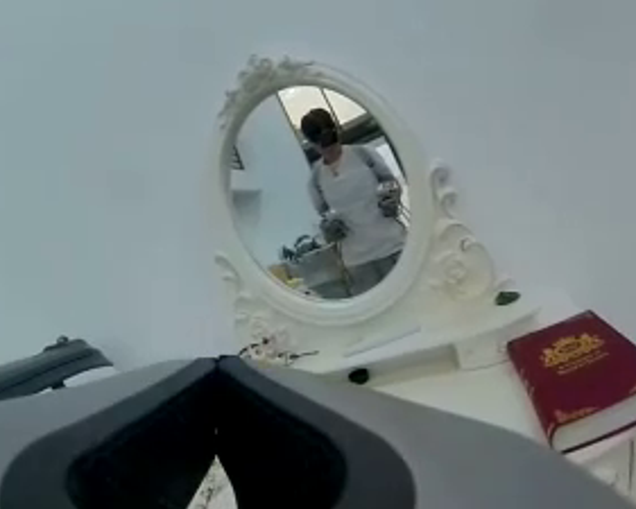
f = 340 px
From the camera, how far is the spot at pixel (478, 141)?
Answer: 81.5 cm.
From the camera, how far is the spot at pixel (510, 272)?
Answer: 85.6 cm.
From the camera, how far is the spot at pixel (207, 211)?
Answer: 101.2 cm.
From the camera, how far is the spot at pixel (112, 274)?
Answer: 114.2 cm.
